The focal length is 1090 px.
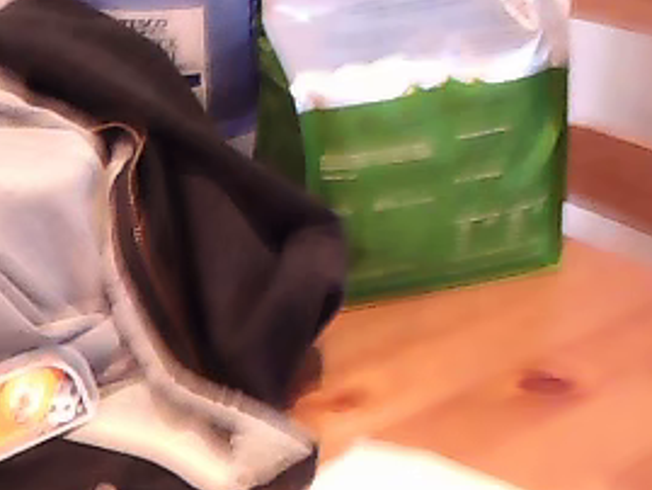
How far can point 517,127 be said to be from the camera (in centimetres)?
65.5

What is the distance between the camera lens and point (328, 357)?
0.604 m

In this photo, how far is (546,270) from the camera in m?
0.704

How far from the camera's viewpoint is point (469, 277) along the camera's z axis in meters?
0.683

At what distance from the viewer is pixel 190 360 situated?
1.761ft

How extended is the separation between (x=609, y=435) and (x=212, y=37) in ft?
1.059

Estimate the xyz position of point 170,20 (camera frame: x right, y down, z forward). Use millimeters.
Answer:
(-92, -131, 655)

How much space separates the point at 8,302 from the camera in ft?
1.640

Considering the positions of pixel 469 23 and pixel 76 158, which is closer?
pixel 76 158

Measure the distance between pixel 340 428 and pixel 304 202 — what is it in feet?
0.391

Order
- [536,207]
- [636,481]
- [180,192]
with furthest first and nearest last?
1. [536,207]
2. [180,192]
3. [636,481]

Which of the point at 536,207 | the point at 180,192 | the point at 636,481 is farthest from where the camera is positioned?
the point at 536,207

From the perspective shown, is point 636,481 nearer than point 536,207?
Yes

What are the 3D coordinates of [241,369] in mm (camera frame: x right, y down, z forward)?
(-40, 59, 512)

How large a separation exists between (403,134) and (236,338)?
0.560ft

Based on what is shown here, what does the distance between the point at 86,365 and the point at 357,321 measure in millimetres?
179

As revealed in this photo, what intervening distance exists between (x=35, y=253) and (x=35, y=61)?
13.1 centimetres

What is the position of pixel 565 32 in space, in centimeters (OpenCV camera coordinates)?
(13.7, -12.1, 65.9)

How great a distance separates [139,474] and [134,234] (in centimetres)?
11.9

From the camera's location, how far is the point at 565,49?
2.164 ft

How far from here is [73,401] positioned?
1.701 feet

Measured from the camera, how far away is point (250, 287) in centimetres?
53.4
